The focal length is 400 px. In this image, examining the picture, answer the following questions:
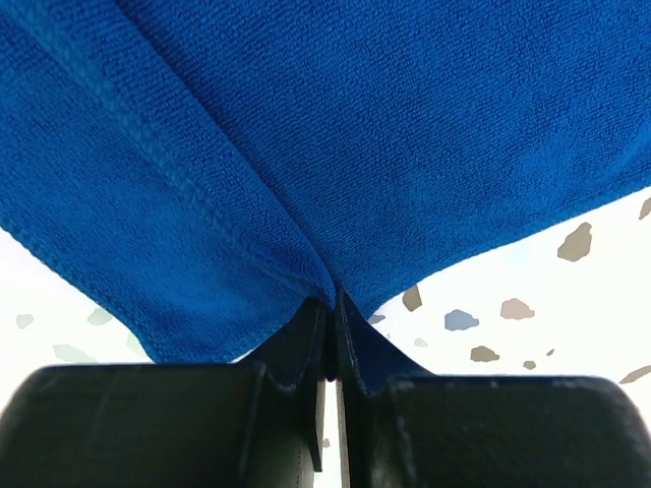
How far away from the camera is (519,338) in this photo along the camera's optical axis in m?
0.193

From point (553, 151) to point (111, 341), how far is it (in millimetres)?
176

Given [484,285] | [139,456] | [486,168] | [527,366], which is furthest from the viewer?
[527,366]

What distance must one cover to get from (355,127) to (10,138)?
0.094 m

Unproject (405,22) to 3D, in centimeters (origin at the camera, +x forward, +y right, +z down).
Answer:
(10.3, 1.9, -5.9)

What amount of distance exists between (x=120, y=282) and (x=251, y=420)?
4.81 inches

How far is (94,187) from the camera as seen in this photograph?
11.7 centimetres

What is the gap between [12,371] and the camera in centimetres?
15.9

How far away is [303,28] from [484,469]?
103 mm

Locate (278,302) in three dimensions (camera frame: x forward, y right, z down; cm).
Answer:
(15.1, -2.1, 2.0)

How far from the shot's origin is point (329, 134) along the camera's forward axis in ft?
0.390

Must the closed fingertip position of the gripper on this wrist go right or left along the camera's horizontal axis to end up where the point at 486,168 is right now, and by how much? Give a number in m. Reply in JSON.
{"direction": "right", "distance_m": 0.052}

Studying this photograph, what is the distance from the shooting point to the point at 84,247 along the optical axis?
128 mm

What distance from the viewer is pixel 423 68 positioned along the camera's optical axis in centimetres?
11.1

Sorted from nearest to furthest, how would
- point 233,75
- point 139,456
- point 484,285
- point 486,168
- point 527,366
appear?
point 139,456 → point 233,75 → point 486,168 → point 484,285 → point 527,366

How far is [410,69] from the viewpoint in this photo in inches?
4.34

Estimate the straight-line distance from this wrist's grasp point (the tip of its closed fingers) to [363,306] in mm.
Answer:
18

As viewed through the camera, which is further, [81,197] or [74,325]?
[74,325]

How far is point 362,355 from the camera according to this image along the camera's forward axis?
8.4 cm

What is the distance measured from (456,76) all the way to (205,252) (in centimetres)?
9.5

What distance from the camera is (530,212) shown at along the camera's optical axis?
0.144 m

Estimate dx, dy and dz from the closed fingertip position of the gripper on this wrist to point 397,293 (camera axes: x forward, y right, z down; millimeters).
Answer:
(11, 27, -1)

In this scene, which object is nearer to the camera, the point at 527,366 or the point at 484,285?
the point at 484,285

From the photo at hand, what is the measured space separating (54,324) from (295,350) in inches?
4.47

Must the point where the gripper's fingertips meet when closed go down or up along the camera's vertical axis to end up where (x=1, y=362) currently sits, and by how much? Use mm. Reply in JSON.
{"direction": "down", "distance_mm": 26}

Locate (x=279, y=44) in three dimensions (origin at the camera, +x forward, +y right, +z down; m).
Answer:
(0.102, -0.014, -0.053)
